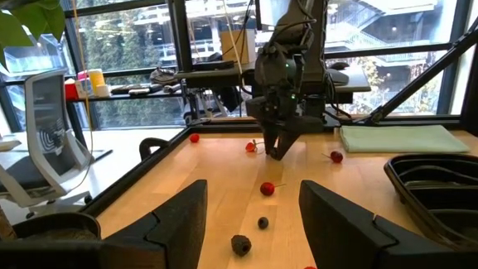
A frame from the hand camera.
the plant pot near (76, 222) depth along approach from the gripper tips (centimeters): 14
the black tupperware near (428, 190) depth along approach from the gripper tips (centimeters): 23
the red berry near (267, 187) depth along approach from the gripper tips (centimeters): 33
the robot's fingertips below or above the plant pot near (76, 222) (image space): above
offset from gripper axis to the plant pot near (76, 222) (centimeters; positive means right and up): [-17, -12]
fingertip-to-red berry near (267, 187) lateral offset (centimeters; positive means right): 5
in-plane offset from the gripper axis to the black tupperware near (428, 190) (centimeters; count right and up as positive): [27, -13]
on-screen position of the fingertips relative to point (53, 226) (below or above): above
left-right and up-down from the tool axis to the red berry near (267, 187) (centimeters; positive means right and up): [5, -18]
